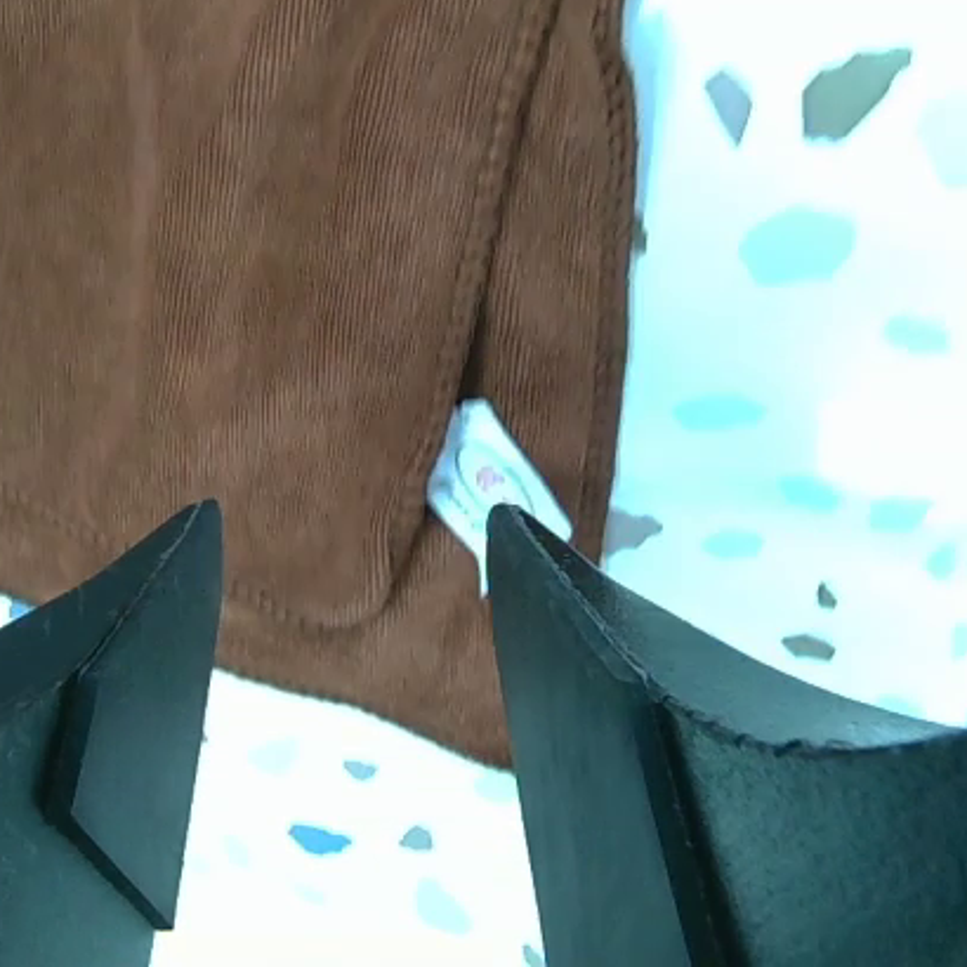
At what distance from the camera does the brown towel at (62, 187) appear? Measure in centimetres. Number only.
21.5
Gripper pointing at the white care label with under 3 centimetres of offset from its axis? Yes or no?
no
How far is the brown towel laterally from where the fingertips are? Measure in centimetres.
left: 6.8
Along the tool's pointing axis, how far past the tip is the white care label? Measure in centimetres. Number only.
3.6
